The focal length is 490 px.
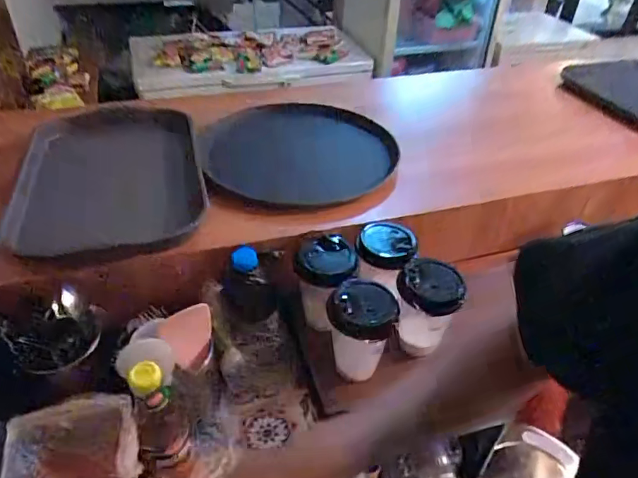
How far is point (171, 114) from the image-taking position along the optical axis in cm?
86.3

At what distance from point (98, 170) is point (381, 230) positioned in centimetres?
60.8

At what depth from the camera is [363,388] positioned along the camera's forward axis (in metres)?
0.66

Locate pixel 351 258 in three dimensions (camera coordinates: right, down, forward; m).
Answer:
(0.044, 0.026, 0.653)

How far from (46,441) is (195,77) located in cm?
159.0

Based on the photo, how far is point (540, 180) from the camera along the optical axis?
96.8 centimetres

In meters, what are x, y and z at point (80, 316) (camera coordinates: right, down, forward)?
(-0.297, 0.096, 0.605)

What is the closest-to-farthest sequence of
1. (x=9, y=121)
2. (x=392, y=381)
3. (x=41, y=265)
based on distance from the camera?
(x=41, y=265) < (x=392, y=381) < (x=9, y=121)

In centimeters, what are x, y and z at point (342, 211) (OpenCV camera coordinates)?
(3.5, -4.1, 70.9)

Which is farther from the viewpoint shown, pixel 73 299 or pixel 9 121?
pixel 9 121

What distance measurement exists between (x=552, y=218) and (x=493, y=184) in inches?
5.38

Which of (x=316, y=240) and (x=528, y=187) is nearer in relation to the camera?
(x=316, y=240)

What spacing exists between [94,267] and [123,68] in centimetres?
190.4

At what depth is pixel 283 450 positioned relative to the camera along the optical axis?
0.66 m

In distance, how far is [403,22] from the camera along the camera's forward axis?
5.994ft

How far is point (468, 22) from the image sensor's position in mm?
1986

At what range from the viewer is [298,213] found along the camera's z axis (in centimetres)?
70.3

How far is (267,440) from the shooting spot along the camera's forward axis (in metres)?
0.67

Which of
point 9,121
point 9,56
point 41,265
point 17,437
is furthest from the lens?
point 9,56

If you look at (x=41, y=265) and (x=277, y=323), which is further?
(x=277, y=323)

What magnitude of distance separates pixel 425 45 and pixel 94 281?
5.806ft

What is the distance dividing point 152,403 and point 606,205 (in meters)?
0.79

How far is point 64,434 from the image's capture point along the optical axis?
1.717ft
